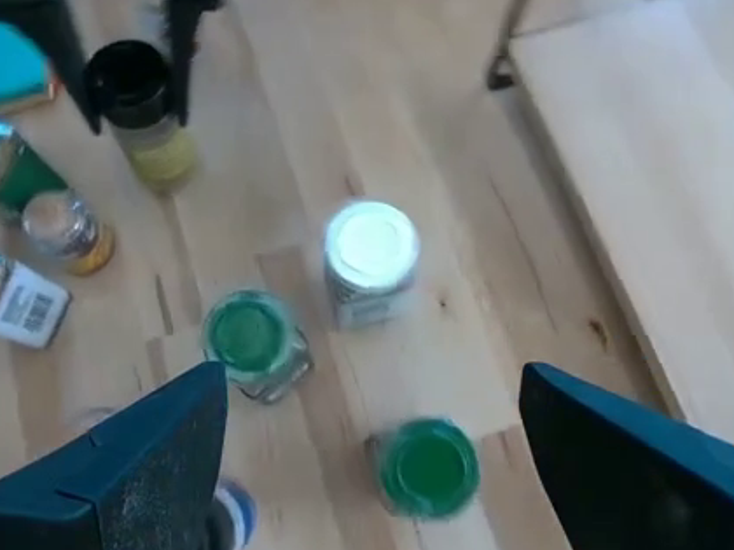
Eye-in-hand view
Determine the distance from the surface at <42, 227> to the surface at <135, 119>. In cm, please. -> 9.3 centimetres
Roughly how far is the surface at <703, 320> from the surface at <109, 442> in the actual scene? In cm, please. -> 35.7 centimetres
distance from camera to the surface at <109, 442>? In cm, please. -> 6.9 centimetres
If I'm looking through this camera, how far away is the surface at <39, 419>? In cm, please. -> 34.8 centimetres
Compute the depth of the surface at <703, 320> in camera coordinates. In cm, please. -> 34.3 centimetres
the depth at the surface at <42, 227>? In cm, please. -> 32.6 centimetres
Depth estimate for the surface at <135, 119>, please. In cm, please. -> 30.1 centimetres
If I'm looking through this camera, how far away is the surface at <287, 440>? In cm, please. -> 35.4 centimetres
